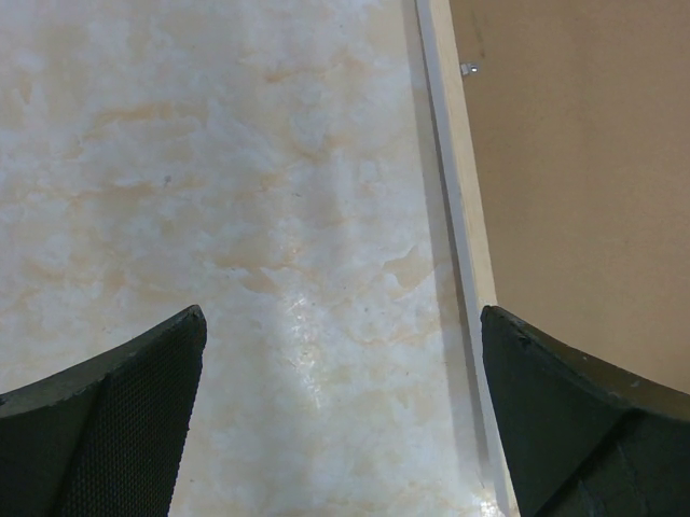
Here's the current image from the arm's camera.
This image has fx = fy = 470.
The surface at (x=113, y=199) or the surface at (x=568, y=237), which one's closer? the surface at (x=113, y=199)
Which is farther from the spot the photo was taken from, the surface at (x=438, y=420) or the surface at (x=71, y=294)? the surface at (x=438, y=420)
Give me the range from the camera to the surface at (x=307, y=373). 34.9 centimeters
What's the distance from my viewpoint to the surface at (x=8, y=212)? 30.3 centimeters
Tell me the distance from the viewpoint to the surface at (x=570, y=382). 9.0 centimeters
